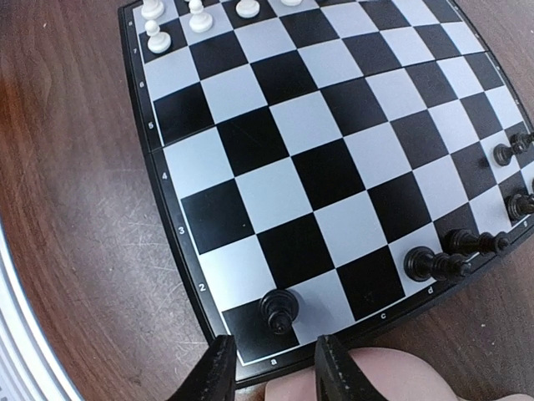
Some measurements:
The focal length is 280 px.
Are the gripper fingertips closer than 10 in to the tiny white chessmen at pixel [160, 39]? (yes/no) Yes.
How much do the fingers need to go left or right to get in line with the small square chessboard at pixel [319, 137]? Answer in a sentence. Taken left-right from the claw, the small square chessboard at pixel [319, 137] is located 2.5 cm to the right.
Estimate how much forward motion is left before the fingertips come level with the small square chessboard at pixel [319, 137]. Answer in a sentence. Along where the gripper points, the separation between its tips and the small square chessboard at pixel [319, 137] is 8.9 cm.
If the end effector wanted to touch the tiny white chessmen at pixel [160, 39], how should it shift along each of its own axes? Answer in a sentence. Move 7.4 cm to the left, 11.9 cm up and 12.0 cm forward.
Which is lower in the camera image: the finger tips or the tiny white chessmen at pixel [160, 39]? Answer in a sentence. The finger tips are lower in the camera image.
